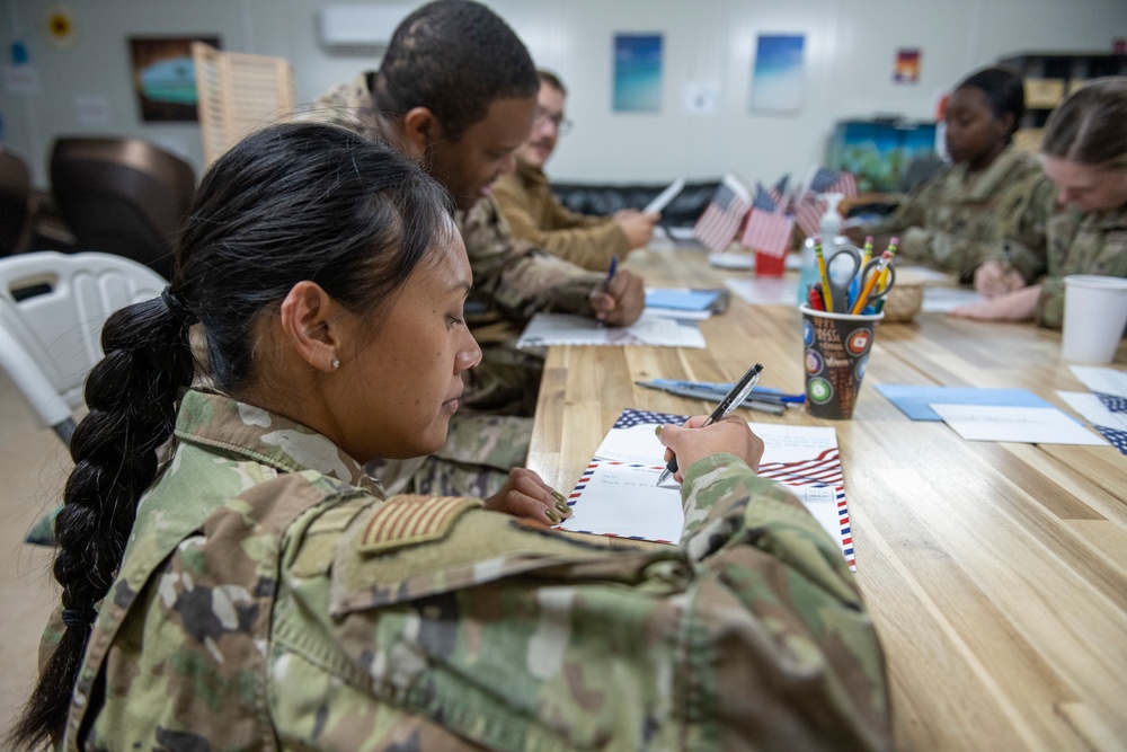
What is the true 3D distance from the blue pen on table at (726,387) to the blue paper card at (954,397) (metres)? 0.204 metres.
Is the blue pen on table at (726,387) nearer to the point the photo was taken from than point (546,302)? Yes.
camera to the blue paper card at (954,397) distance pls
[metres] 0.862 metres.
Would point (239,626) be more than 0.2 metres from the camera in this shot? Yes.
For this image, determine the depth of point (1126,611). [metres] 0.542 metres.
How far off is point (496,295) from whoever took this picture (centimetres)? 124.9 centimetres.
